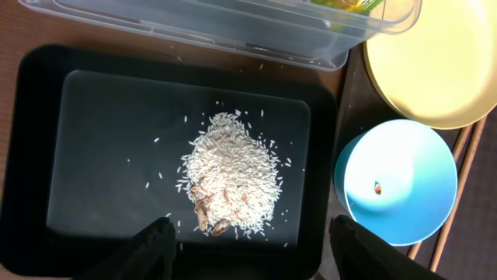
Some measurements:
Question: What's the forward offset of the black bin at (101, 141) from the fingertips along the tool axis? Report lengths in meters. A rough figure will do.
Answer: 0.15

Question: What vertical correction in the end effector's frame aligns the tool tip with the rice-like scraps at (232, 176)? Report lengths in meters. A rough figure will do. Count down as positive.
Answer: 0.07

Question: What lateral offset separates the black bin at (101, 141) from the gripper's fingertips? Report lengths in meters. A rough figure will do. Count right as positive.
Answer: -0.14

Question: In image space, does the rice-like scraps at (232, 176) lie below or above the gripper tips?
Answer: above

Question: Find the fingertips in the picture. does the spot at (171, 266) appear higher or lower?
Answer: lower

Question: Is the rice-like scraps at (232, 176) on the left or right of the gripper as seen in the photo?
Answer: left

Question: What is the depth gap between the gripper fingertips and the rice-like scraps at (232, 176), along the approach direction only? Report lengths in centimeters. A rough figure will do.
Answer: 14

